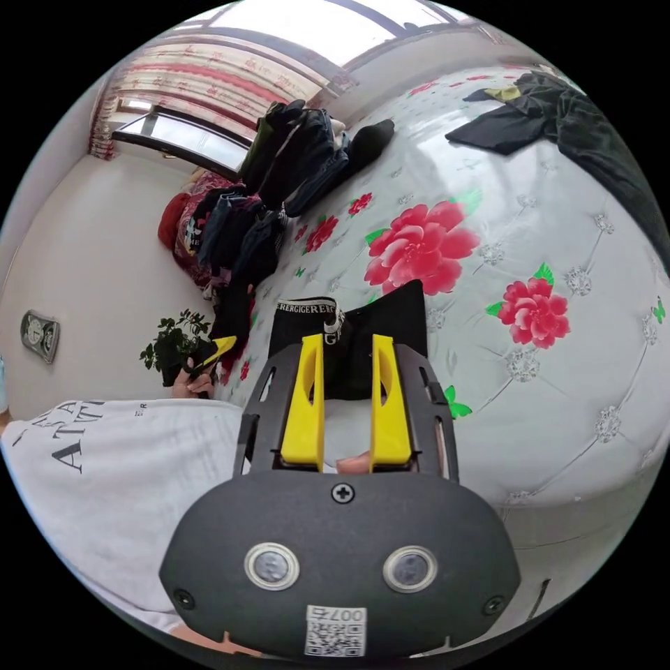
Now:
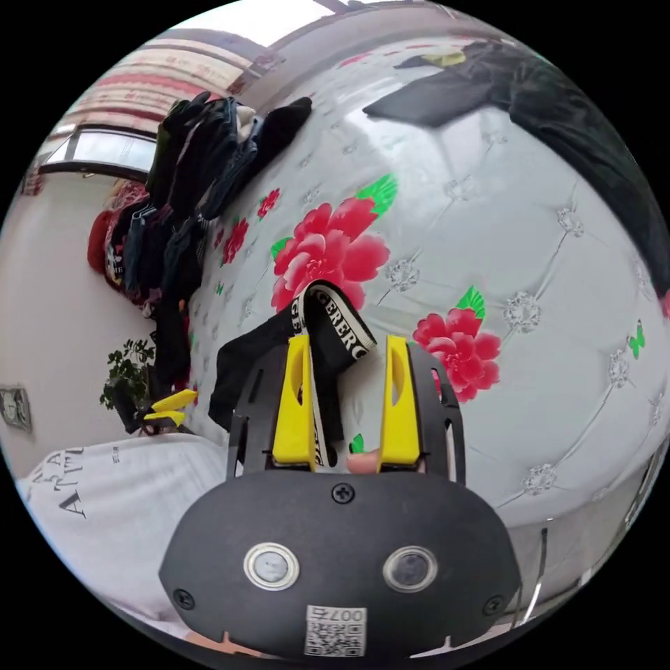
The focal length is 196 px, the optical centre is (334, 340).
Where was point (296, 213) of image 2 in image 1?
[392, 211]
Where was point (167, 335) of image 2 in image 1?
[228, 312]
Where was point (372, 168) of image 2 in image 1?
[459, 182]
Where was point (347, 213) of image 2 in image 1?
[442, 212]
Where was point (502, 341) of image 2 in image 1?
[568, 301]
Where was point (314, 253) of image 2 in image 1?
[412, 239]
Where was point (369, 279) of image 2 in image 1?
[465, 257]
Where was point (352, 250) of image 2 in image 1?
[449, 237]
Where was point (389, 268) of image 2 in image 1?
[481, 249]
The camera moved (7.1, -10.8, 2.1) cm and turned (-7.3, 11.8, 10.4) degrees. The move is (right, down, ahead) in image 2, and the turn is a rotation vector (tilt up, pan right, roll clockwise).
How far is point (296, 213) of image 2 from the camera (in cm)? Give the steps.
Match in image 1: (392, 211)
Lens distortion: too large to triangulate
Depth by eye ≈ 33.6 cm
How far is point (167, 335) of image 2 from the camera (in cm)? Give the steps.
Match in image 1: (228, 312)
Lens distortion: too large to triangulate
Depth by eye ≈ 70.1 cm
